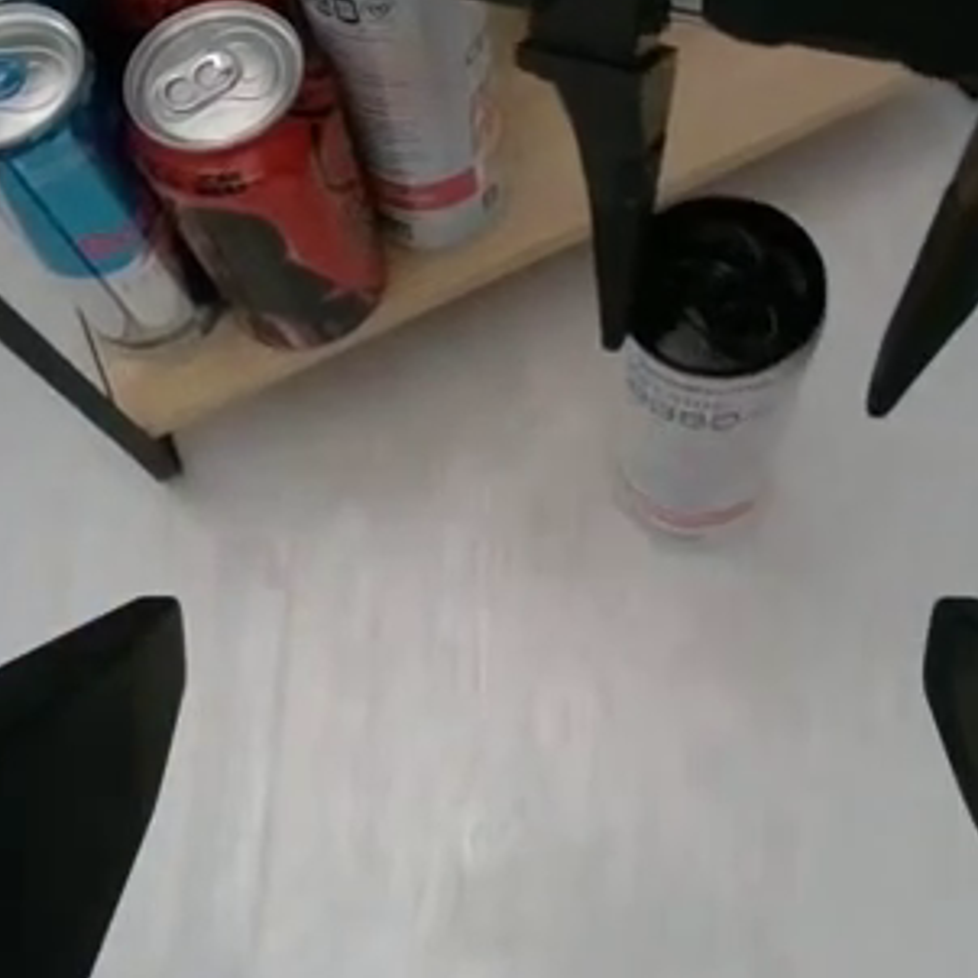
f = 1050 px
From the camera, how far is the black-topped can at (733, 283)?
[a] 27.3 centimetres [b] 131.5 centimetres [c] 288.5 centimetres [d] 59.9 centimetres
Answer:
a
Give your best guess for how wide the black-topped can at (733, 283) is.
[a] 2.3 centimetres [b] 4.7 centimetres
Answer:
b
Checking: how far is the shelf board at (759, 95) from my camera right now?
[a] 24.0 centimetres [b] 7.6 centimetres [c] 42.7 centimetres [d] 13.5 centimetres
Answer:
c
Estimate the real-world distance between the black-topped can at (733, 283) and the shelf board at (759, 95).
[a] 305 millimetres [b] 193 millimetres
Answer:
b
